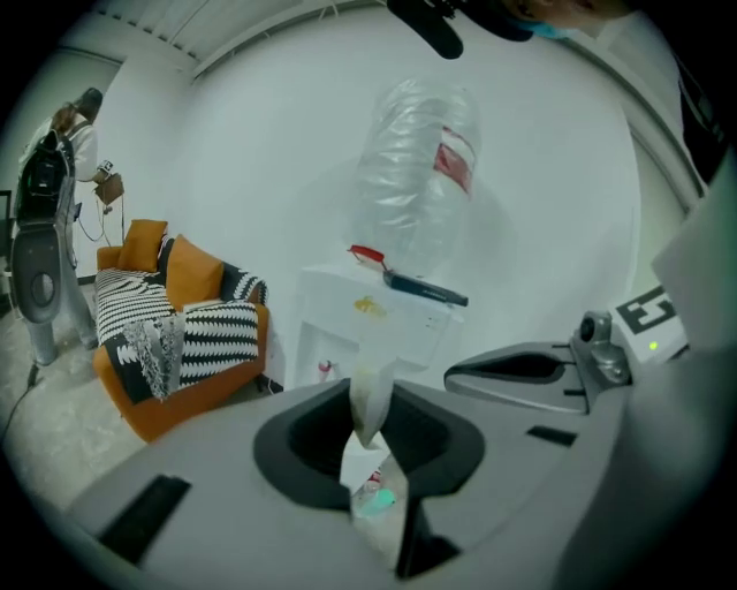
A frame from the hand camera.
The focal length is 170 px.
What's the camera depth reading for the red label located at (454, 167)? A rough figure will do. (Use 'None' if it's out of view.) approximately 256 mm
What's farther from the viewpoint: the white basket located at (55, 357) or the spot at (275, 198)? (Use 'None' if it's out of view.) None
